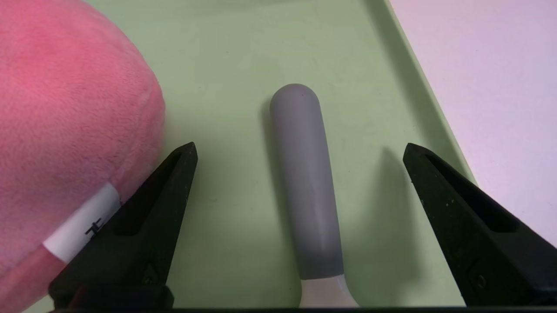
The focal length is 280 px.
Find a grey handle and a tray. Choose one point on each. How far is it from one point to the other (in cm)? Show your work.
Grey handle: at (304, 183), depth: about 11.6 cm
Tray: at (226, 65), depth: about 15.8 cm
Gap across the image: about 7.4 cm
Depth gap = 15.8 - 11.6 = 4.2 cm
Straight-line distance = sqrt(gap across the image^2 + depth gap^2) = sqrt(7.4^2 + 4.2^2) = 8.5 cm
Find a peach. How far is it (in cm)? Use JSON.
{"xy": [65, 108], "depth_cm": 7.0}
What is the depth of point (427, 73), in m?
0.159
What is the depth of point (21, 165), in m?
0.063
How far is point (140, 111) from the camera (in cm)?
8.6
